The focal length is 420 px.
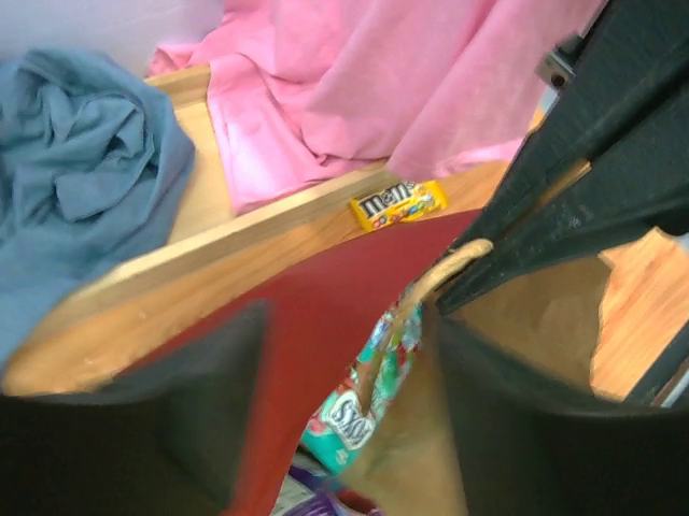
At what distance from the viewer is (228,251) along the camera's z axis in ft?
1.565

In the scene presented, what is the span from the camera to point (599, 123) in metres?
0.097

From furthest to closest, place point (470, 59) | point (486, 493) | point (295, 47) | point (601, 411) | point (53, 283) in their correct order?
point (295, 47) → point (53, 283) → point (470, 59) → point (486, 493) → point (601, 411)

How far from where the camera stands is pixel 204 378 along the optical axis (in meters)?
0.090

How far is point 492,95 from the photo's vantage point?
325 millimetres

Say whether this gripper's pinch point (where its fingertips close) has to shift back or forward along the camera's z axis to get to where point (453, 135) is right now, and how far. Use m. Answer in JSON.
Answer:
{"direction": "forward", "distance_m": 0.209}

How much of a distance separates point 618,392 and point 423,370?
27.0 centimetres

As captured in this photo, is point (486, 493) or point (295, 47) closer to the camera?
point (486, 493)

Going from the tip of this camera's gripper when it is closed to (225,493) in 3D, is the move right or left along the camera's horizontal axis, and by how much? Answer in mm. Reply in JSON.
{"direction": "left", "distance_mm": 32}

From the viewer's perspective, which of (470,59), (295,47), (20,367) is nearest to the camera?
(470,59)

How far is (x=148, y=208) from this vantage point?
0.419 meters

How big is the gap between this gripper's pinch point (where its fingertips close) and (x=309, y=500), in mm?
217

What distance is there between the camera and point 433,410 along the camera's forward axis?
0.418 m

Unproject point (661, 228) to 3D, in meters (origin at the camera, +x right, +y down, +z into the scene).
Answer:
(0.103, -0.011, 0.138)

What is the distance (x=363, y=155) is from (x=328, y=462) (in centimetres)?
34.1

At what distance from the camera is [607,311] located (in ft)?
1.850

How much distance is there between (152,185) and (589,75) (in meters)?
0.424

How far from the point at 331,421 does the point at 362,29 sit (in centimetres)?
35.3

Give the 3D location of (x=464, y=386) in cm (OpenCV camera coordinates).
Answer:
(3.0, 3.3, 11.1)

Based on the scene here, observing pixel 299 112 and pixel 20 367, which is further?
pixel 299 112

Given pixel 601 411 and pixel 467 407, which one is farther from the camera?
pixel 467 407

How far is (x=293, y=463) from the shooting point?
0.347 meters

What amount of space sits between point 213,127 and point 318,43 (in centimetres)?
17.2

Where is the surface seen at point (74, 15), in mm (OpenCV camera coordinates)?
(-299, -267, 449)

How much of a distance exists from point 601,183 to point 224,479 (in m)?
0.118

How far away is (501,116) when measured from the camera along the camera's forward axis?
0.347 m

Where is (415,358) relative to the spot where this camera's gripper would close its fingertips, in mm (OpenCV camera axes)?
(67, 82, 290)
